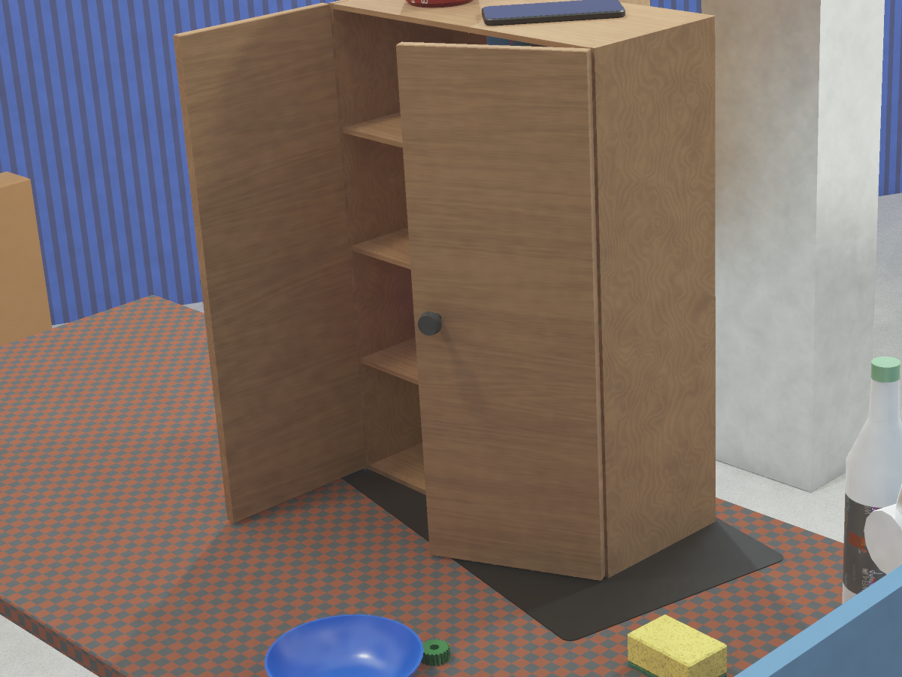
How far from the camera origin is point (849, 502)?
6.331ft

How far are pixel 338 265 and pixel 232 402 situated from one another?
222mm

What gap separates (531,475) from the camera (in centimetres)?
207.0

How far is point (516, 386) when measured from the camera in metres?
2.03

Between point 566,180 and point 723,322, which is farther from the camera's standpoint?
point 723,322

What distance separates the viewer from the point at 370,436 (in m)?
2.39

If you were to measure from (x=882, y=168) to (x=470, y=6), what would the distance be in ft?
14.06

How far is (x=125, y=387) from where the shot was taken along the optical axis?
8.937 feet

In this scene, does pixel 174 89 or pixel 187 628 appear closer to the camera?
pixel 187 628

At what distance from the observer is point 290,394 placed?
228.4 cm

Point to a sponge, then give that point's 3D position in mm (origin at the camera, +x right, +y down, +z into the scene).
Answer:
(675, 651), at (233, 324, 1866)

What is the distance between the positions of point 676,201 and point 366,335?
0.51m

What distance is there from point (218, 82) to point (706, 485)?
29.81 inches

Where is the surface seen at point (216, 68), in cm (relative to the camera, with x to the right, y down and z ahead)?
(-27.2, -31.4, 209.0)

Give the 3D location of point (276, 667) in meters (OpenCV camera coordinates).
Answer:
(-0.184, 0.348, 1.902)

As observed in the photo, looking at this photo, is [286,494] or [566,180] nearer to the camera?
[566,180]

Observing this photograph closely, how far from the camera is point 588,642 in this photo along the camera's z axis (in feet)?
6.45

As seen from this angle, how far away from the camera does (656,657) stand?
187.6 centimetres
